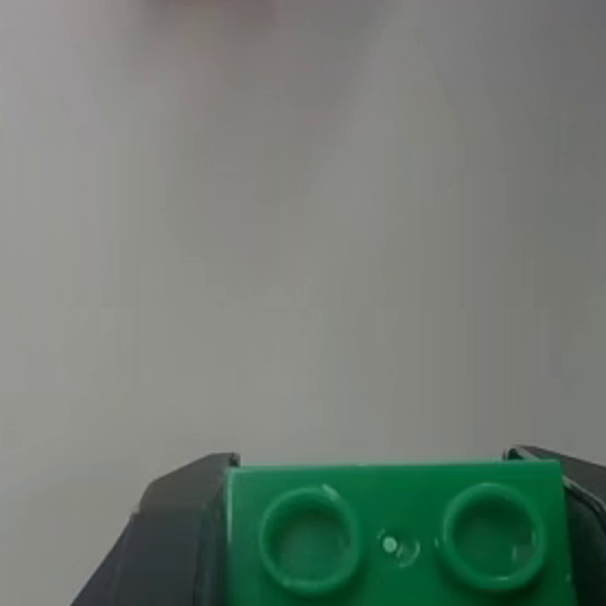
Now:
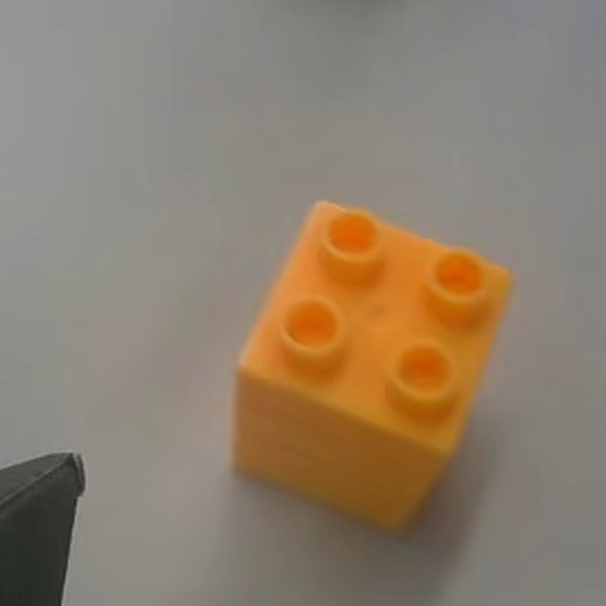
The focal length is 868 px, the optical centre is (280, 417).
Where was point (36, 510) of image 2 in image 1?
on the gripper
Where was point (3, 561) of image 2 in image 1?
on the gripper
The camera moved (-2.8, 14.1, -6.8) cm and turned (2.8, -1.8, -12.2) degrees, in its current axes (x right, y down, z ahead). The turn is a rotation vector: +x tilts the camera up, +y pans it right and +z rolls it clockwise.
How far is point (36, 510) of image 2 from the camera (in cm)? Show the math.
Same point in image 1: it moves with the camera, so can't triangulate
Depth ≈ 8.5 cm
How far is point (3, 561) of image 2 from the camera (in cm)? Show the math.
Same point in image 1: it moves with the camera, so can't triangulate
Depth ≈ 7.5 cm
